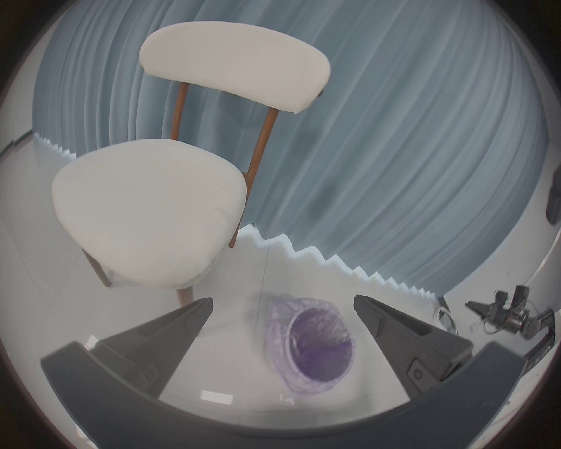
Let me know the depth of the surface at <188, 272>.
[A] 154 mm [B] 98 mm
[A]
Please tell me the depth of the surface at <320, 336> as seen from the camera.
[A] 930 mm [B] 425 mm
[B]
Say the depth of the surface at <306, 238>.
[A] 1508 mm [B] 380 mm [C] 191 mm [D] 757 mm
[D]
The surface at <331, 205> — depth?
[A] 630 mm [B] 320 mm
[A]
How much larger is the depth of the surface at <259, 251> than that of the surface at <162, 183>?
[A] 304 mm [B] 558 mm
[B]
Estimate the distance from the camera to the surface at <225, 236>.
[A] 725 mm [B] 397 mm [C] 119 mm [D] 218 mm
[D]
